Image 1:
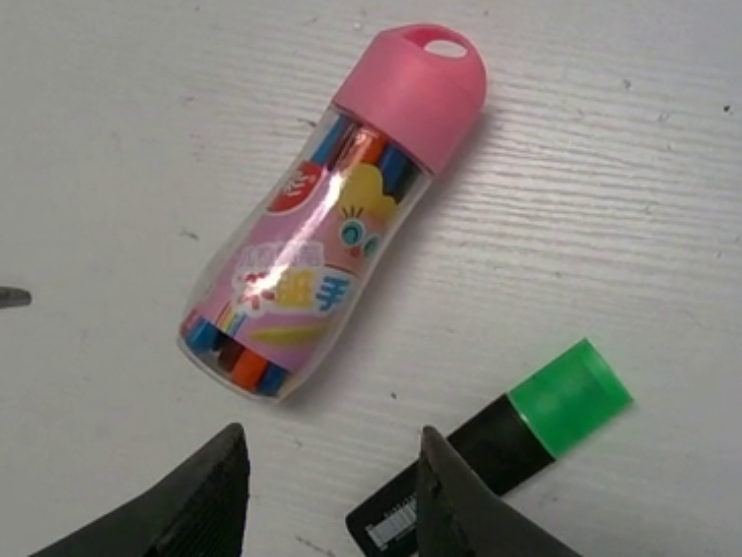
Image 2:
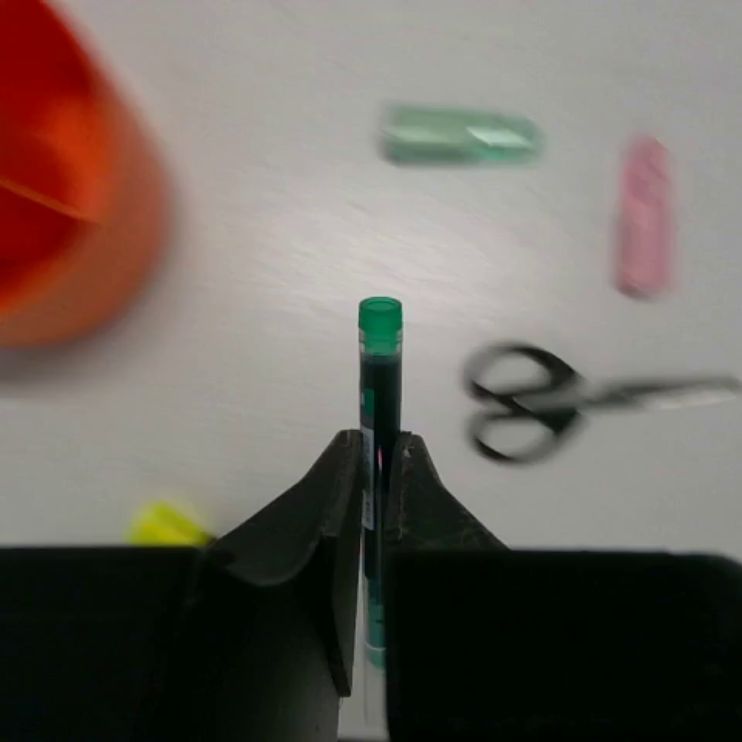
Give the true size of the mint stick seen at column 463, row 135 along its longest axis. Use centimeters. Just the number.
8.9
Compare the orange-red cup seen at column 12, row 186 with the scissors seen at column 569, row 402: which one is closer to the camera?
orange-red cup
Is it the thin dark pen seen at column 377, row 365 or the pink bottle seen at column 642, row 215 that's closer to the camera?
thin dark pen
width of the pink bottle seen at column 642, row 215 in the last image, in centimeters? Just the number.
3.2
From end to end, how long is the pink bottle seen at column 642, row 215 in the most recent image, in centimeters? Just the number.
9.1
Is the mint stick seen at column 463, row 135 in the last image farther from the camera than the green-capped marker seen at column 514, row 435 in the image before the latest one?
yes
